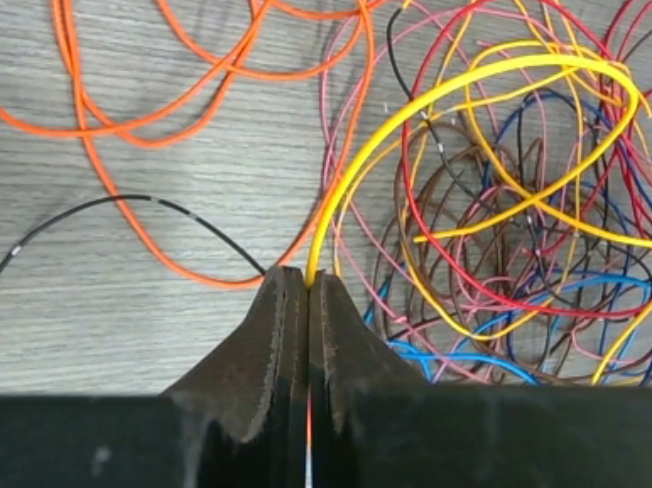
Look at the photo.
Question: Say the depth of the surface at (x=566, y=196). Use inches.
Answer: About 12.2 inches.

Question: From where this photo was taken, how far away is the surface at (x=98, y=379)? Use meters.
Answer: About 0.220 meters from the camera.

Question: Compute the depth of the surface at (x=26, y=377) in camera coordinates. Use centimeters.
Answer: Estimated at 20.8 centimeters.

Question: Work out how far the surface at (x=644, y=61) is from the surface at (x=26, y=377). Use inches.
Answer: Close to 12.2 inches.

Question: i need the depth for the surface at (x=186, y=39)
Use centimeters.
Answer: Roughly 20.9 centimeters.

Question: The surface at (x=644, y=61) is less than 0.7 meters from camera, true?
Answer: yes

